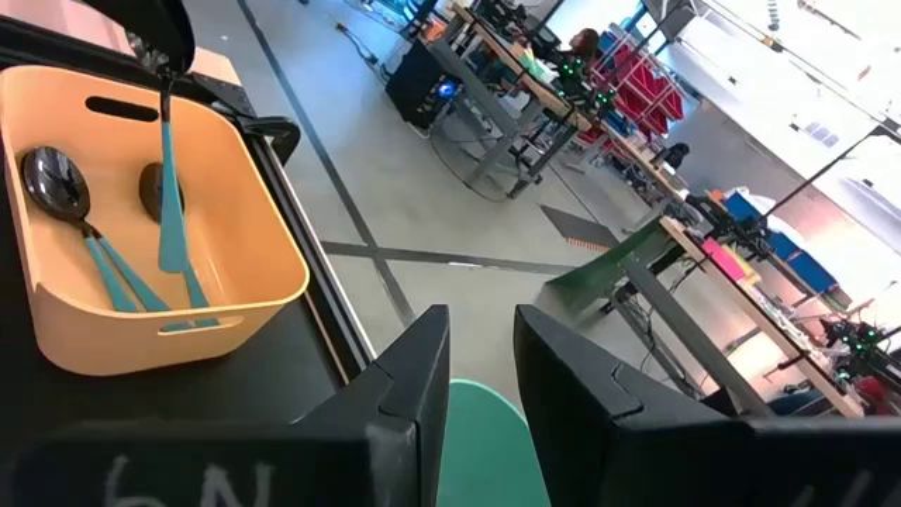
Q1. wrist camera: gripper needs up or down to point at the orange bin at pixel <99, 340>?
A1. down

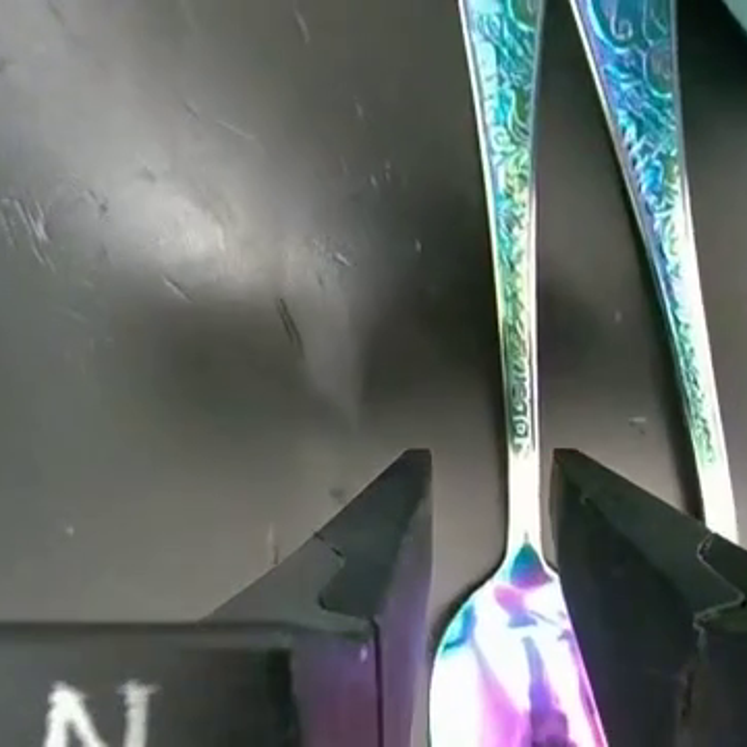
Q2. wrist camera: gripper needs up or down to point at the iridescent patterned handle at pixel <623, 63>?
A2. up

